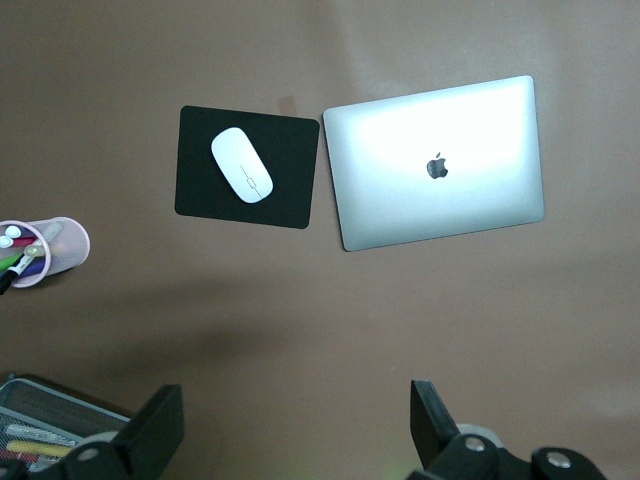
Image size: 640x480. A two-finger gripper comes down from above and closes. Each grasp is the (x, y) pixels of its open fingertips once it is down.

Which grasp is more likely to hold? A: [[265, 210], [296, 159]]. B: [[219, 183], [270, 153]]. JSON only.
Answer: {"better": "B", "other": "slips"}

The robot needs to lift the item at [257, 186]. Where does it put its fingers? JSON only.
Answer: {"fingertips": [[221, 178], [265, 152]]}

